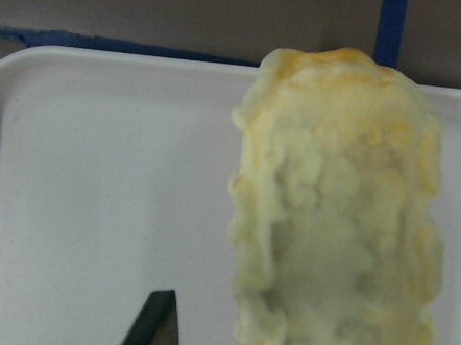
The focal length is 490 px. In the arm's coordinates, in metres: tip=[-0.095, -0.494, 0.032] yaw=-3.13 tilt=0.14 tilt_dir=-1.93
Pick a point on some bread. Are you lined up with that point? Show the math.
Bread: at (332, 217)
Where the gripper would land: (321, 297)
Gap right in the image ≈ 0.002 m
Gap up in the image ≈ 0.029 m
Image right, in the arm's axes = (cos(yaw), sin(yaw)) = (cos(-3.13), sin(-3.13)) = (-1.000, -0.012)
Image up, in the arm's axes = (-sin(yaw), cos(yaw)) = (0.012, -1.000)
Move = gap right × image right + gap up × image up = 0.002 × (-1.000, -0.012) + 0.029 × (0.012, -1.000) = (-0.002, -0.029) m
Goal = tip + move = (-0.095, -0.494) + (-0.002, -0.029) = (-0.097, -0.523) m
Distance to move = √((-0.002)² + (-0.029)²) = 0.029 m
Lined up (within 0.02 m)? 0.029 ≥ 0.02, so no
